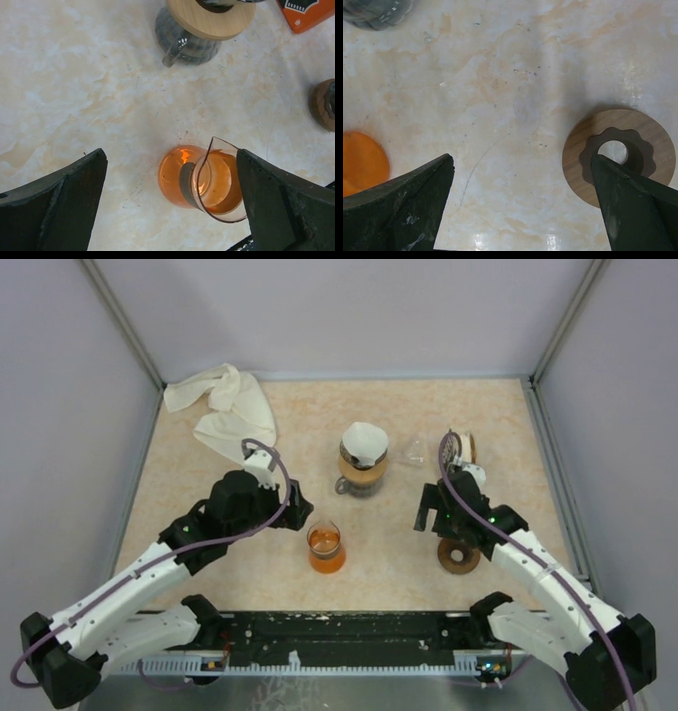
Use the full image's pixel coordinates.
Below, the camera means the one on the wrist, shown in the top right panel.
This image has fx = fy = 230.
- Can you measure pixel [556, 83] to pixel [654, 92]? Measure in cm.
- 9.2 cm
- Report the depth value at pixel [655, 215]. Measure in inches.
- 2.9 in
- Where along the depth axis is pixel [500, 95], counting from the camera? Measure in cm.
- 24.9 cm
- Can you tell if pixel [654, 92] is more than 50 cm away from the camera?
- no
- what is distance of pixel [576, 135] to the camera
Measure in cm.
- 21.1 cm
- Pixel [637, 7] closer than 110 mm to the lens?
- no
